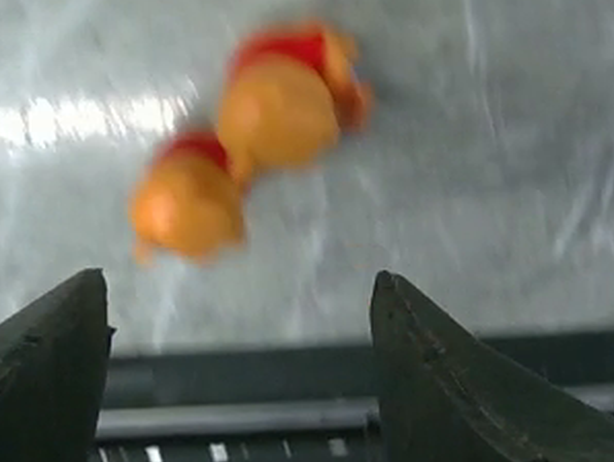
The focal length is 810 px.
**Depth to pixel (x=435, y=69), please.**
20.8 centimeters.

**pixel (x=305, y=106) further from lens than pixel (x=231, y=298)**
No.

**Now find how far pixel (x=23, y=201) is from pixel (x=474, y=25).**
13.2 centimeters.

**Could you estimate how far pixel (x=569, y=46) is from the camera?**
20.5 centimeters.

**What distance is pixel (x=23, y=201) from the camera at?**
22.7 centimeters.

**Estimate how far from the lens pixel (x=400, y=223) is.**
22.6 centimeters.

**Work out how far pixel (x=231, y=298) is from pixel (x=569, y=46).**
11.4 centimeters.

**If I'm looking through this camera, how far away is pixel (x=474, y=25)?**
20.3 centimeters.

